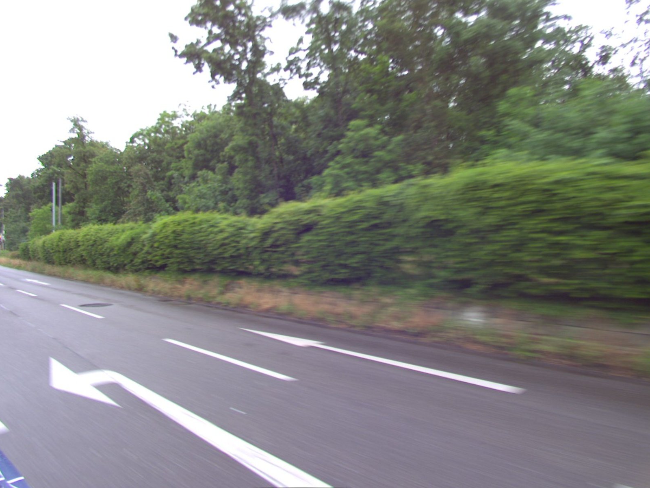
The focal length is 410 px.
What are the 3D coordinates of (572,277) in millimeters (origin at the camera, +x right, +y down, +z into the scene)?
(3429, 454, 5828)

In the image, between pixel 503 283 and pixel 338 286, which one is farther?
pixel 338 286

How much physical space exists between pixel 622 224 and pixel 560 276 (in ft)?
5.63

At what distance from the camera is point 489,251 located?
650 centimetres

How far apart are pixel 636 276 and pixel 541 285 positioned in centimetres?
110

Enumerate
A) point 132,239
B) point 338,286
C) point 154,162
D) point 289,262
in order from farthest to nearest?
1. point 154,162
2. point 132,239
3. point 289,262
4. point 338,286

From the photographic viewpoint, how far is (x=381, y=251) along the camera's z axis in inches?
315

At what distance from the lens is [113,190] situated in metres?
34.8

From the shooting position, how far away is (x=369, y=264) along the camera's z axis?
8252mm

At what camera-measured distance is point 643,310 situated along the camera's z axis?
212 inches

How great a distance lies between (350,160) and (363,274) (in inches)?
361

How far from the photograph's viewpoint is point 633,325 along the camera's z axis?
17.7 ft

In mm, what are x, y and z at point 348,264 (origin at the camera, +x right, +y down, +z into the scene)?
(496, 426, 8724)

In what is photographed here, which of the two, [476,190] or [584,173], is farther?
[476,190]

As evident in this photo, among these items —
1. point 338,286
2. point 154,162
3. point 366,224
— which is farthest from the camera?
point 154,162

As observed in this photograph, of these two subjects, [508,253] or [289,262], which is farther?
[289,262]

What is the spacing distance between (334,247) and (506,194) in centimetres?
358

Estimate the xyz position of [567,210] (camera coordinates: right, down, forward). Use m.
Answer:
(3.36, -0.45, 5.82)

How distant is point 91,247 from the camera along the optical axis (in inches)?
745

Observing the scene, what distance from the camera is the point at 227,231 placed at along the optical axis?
36.0 feet

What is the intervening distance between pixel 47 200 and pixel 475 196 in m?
69.9

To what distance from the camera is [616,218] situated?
5.38 meters

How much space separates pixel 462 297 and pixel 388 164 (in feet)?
35.1
